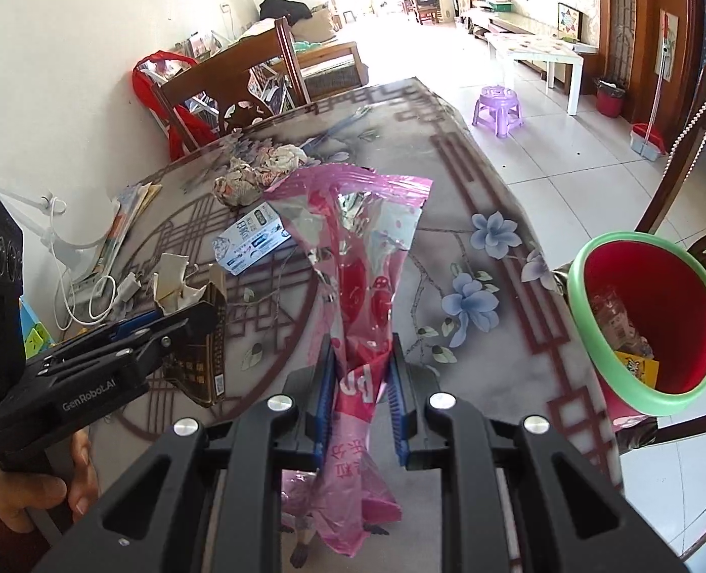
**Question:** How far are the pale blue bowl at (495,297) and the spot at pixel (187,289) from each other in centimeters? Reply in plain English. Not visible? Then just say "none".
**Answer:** none

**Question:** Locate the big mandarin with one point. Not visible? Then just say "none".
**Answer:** none

